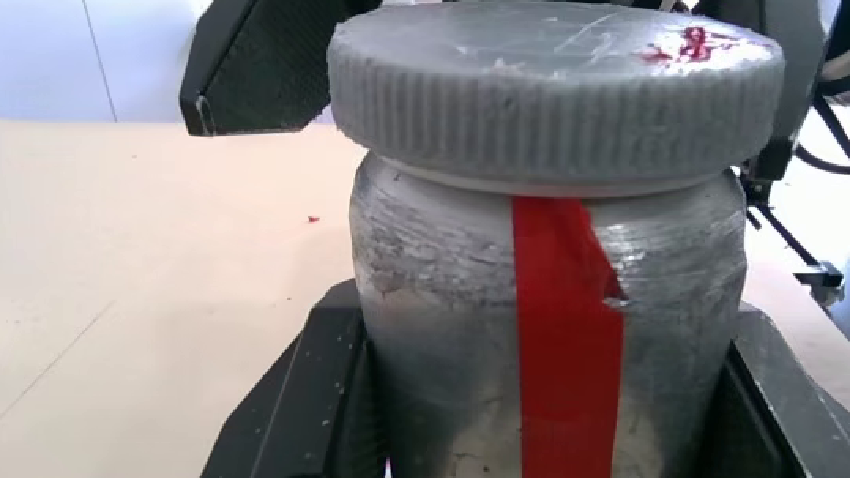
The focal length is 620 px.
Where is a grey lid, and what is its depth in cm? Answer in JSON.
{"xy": [518, 92], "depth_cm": 5.4}
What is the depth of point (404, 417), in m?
0.07
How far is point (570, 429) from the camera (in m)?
0.07
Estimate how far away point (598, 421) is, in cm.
6.4
